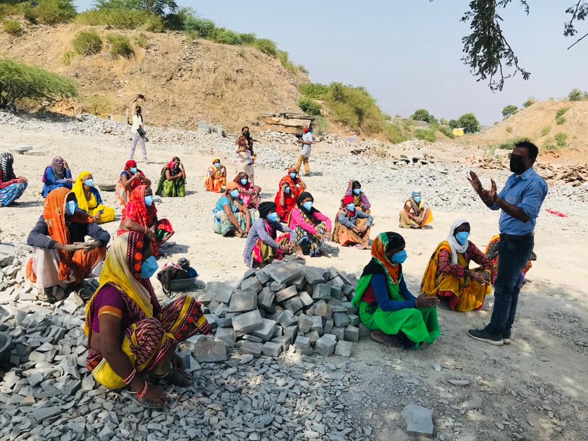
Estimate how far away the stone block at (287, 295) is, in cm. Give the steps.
Opposite edges: (275, 298), (296, 289)
Physical span ≈ 24.5 cm
Span in pixels = sqrt((296 - 275)^2 + (298 - 289)^2) = 23 px
Focal length ≈ 410 px
Distance from the camera = focal length * physical span / span in pixels = 410 * 24.5 / 23 = 436.7 cm
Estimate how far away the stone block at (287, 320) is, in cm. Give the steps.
Opposite edges: (284, 310), (294, 324)
Physical span ≈ 17.8 cm
Span in pixels = sqrt((294 - 284)^2 + (324 - 310)^2) = 17 px
Distance from the camera = focal length * physical span / span in pixels = 410 * 17.8 / 17 = 429.3 cm
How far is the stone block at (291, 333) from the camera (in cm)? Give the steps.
Opposite edges: (292, 325), (292, 344)
Physical span ≈ 18.8 cm
Span in pixels = 344 - 325 = 19 px
Distance from the camera = focal length * physical span / span in pixels = 410 * 18.8 / 19 = 405.7 cm
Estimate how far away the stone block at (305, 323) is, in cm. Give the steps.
Opposite edges: (304, 314), (304, 333)
Physical span ≈ 18.4 cm
Span in pixels = 333 - 314 = 19 px
Distance from the camera = focal length * physical span / span in pixels = 410 * 18.4 / 19 = 397.1 cm
